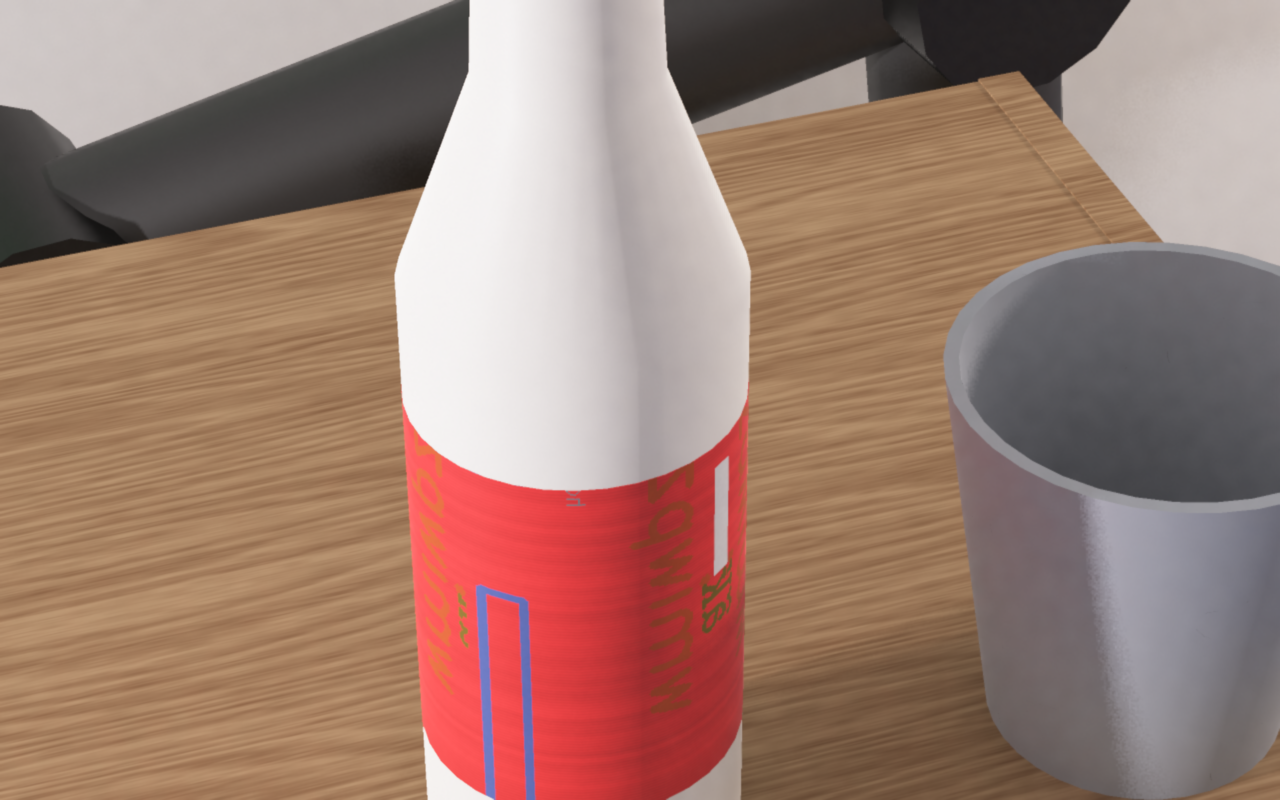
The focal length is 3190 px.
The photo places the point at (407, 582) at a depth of 68.8cm.
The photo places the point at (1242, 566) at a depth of 58.5cm.
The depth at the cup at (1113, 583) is 59.0cm.
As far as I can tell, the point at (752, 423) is 73.2cm from the camera.
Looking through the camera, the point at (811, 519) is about 70.4cm away.
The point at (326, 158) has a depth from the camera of 91.7cm.
